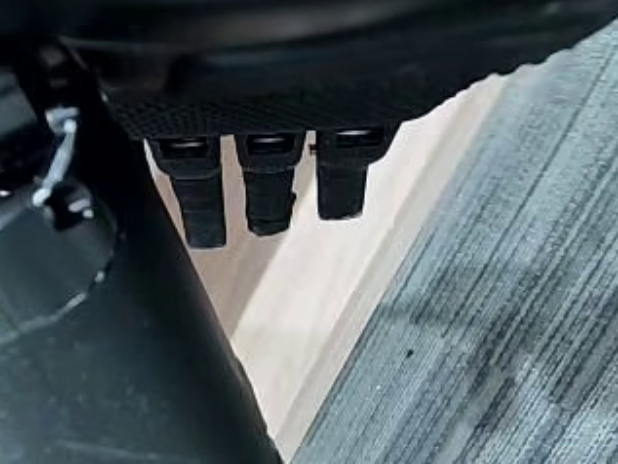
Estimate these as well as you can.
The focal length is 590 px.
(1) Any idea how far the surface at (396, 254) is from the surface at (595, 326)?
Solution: 0.175 m
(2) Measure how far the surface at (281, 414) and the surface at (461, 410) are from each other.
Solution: About 0.170 m, straight-line.
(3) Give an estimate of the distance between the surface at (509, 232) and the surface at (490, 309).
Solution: 0.074 m or so.
